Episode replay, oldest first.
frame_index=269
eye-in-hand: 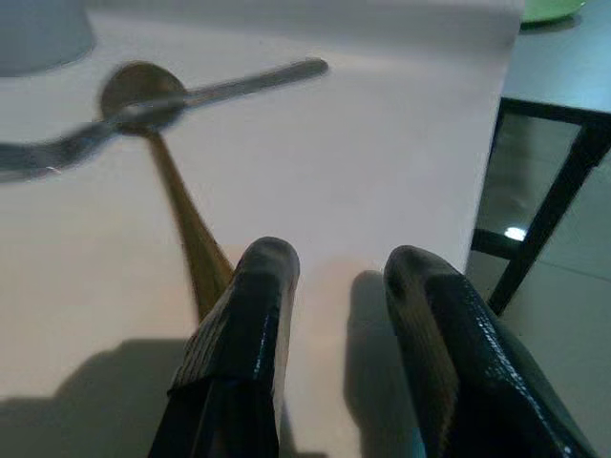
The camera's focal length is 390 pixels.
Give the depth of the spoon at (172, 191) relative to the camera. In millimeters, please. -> Maybe 149 mm.
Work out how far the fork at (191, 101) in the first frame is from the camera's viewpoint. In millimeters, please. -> 194 mm.
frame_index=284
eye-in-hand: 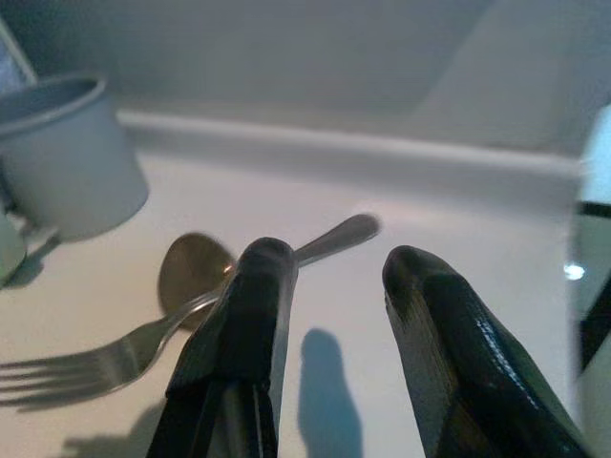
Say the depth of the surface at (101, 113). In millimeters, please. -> I'd estimate 231 mm.
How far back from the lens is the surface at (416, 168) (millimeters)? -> The depth is 223 mm.
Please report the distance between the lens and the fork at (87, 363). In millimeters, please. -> The fork at (87, 363) sits about 174 mm away.
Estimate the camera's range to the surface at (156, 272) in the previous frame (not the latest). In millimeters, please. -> Looks like 123 mm.
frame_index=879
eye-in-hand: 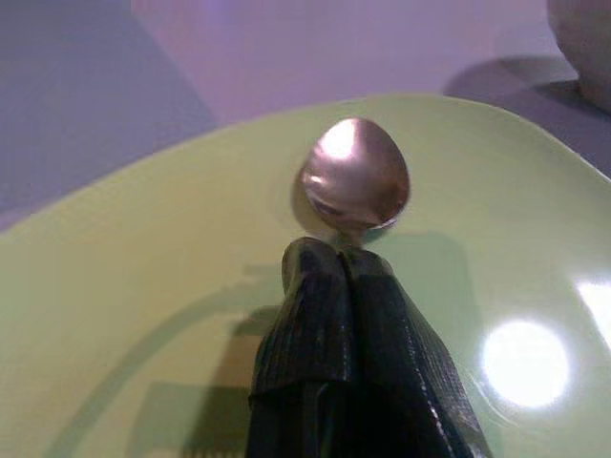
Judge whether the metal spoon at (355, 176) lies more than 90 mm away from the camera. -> yes
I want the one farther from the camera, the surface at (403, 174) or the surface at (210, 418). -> I'd go with the surface at (403, 174).
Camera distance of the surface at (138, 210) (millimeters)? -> 119 mm.
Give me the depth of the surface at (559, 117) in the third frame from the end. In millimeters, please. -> Around 369 mm.
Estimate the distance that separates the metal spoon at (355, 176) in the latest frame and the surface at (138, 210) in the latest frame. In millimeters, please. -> It's about 70 mm.
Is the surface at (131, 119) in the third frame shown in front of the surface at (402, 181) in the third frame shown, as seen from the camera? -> no
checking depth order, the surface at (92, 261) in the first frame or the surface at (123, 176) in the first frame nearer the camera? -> That would be the surface at (92, 261) in the first frame.
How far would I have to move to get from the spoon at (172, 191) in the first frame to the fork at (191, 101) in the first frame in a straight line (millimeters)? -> Around 68 mm, point to point.
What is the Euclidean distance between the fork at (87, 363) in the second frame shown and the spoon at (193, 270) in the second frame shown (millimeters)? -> Best guess: 63 mm.
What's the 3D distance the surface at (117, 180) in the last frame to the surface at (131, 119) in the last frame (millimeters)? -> That's roughly 77 mm.
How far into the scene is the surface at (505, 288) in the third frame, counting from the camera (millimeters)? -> I'd estimate 110 mm.
